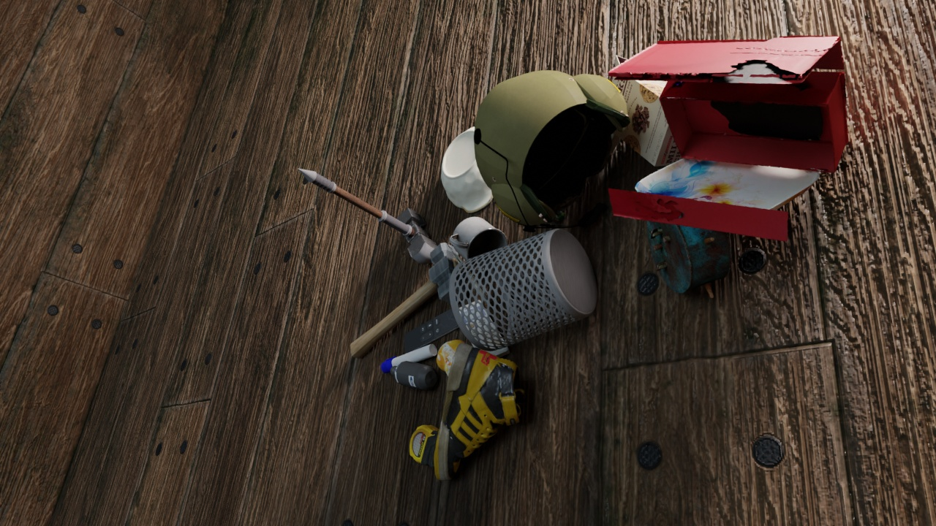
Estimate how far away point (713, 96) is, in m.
0.705
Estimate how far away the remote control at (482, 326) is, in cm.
117.1
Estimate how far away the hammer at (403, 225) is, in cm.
131.4
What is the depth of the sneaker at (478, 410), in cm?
106.3
